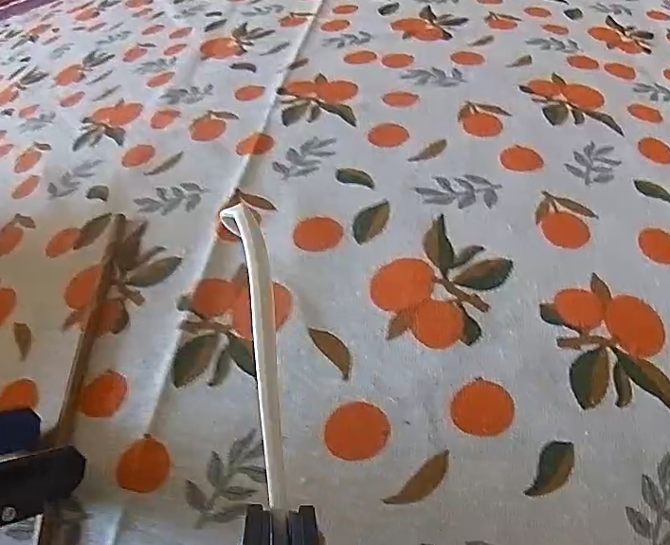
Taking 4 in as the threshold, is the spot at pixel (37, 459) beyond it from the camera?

Yes.

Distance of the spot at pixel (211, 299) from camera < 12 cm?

No.

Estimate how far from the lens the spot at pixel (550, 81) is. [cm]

31.8

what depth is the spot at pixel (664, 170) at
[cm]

25.5

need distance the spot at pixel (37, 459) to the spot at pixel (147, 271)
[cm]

10.5

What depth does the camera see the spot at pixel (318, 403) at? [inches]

7.5

